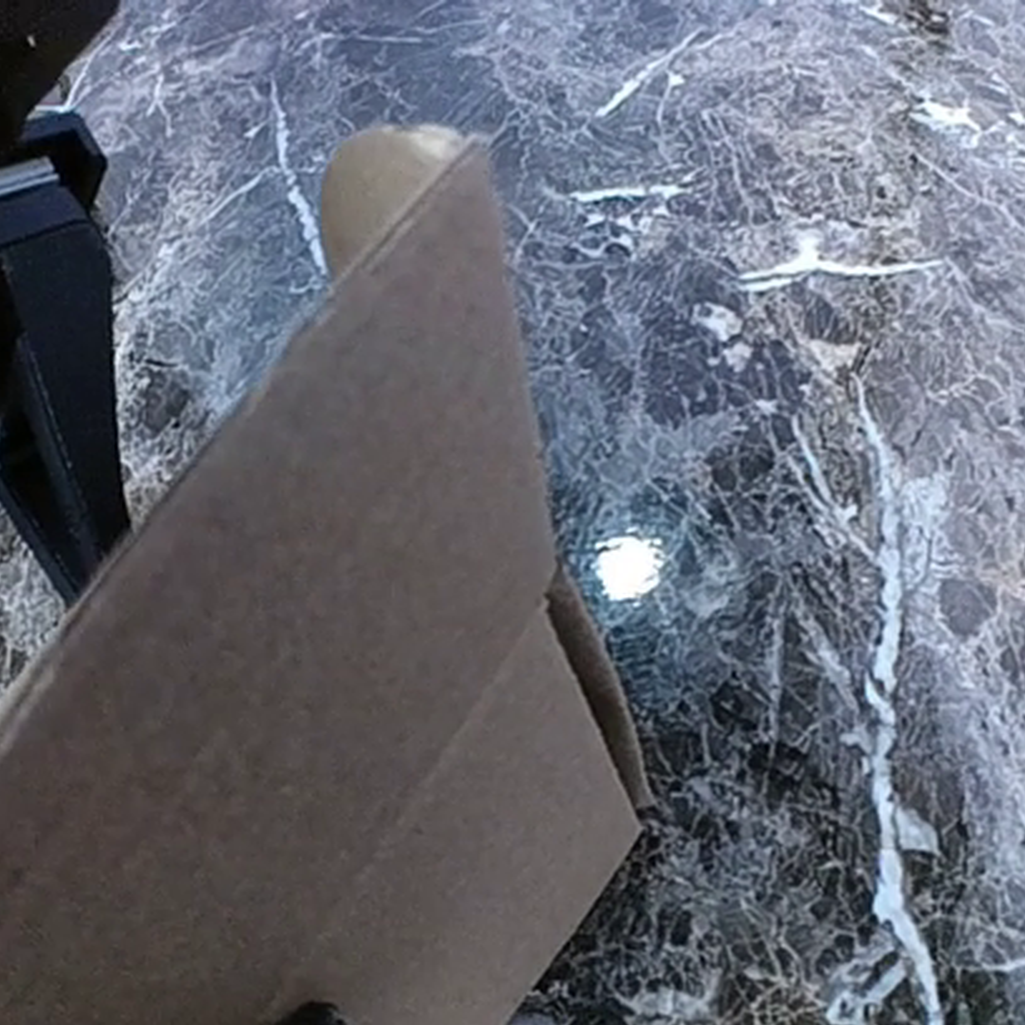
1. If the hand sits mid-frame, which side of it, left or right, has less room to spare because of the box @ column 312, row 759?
left
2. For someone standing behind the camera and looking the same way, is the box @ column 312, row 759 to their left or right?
left
